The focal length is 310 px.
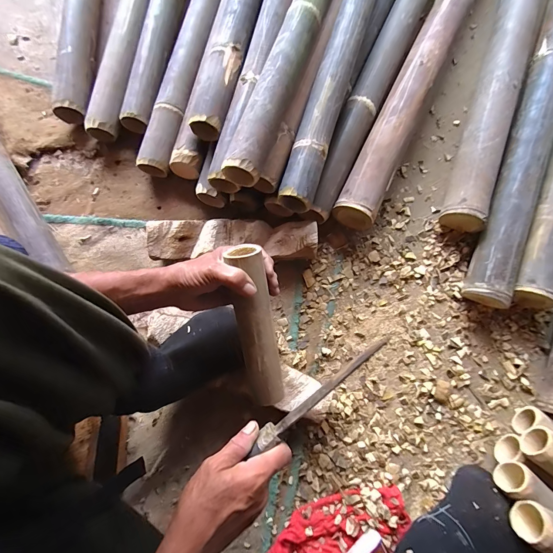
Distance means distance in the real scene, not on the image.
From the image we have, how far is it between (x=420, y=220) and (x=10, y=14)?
3.221 ft

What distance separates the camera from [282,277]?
1.930ft

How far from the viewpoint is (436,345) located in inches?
22.47

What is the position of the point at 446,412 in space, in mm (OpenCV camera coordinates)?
(301, 241, 553)

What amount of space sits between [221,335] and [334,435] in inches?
10.42

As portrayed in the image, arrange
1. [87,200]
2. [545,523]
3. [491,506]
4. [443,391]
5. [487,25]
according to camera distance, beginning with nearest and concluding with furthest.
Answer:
[545,523] → [491,506] → [443,391] → [87,200] → [487,25]

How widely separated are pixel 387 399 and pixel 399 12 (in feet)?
2.483

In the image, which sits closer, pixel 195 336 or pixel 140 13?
pixel 195 336

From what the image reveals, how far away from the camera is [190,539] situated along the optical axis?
0.990 feet

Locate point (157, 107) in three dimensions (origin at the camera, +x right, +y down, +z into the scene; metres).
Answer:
(-0.225, -0.320, 0.592)

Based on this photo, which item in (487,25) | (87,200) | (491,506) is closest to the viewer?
(491,506)

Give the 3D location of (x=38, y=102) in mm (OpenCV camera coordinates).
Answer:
(-493, -362, 647)

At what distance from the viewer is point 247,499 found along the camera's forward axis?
0.327 m

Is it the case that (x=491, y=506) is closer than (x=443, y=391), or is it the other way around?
(x=491, y=506)

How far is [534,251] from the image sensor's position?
0.544 meters

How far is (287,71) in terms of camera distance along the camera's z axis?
1.645 feet

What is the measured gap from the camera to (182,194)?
61.4cm

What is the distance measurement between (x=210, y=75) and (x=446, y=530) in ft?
2.619

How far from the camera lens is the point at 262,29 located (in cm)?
56.9

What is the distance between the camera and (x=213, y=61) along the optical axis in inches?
21.85

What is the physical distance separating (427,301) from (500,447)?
0.270 m

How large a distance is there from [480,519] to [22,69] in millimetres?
1166

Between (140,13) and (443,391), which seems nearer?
(443,391)
